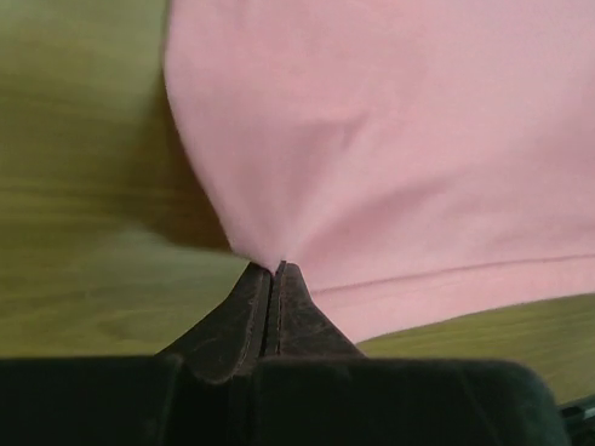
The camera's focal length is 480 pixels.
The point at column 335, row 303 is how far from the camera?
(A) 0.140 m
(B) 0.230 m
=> B
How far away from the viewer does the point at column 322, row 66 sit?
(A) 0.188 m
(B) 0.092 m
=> A
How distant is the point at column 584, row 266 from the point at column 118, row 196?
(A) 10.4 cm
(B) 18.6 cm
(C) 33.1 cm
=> C
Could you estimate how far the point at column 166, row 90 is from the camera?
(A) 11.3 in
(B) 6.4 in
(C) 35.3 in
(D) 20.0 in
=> B
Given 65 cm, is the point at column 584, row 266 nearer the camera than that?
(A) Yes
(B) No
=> A
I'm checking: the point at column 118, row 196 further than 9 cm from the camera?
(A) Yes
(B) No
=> A
